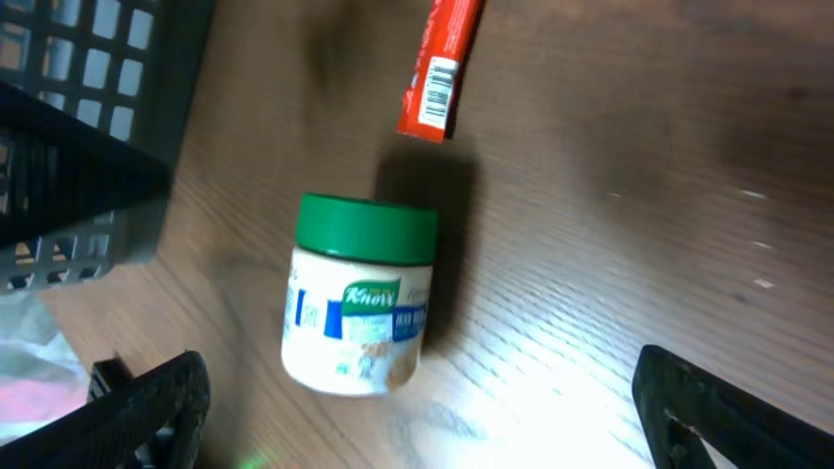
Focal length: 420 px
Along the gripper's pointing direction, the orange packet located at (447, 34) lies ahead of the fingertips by 15.6 centimeters.
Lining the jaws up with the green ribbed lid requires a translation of 2.1 centimeters left and 0.1 centimeters up.
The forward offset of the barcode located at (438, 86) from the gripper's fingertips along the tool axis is 14.8 centimeters.
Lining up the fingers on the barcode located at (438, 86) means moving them 1.1 centimeters right and 5.0 centimeters up.
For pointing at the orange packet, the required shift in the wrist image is up.
